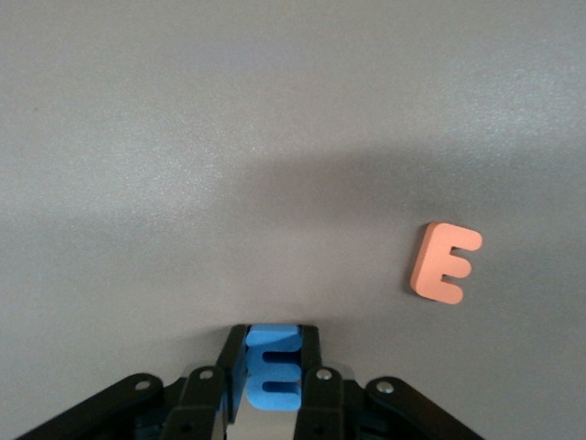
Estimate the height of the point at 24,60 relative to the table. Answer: approximately 0.0 centimeters
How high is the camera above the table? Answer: approximately 14.9 centimeters
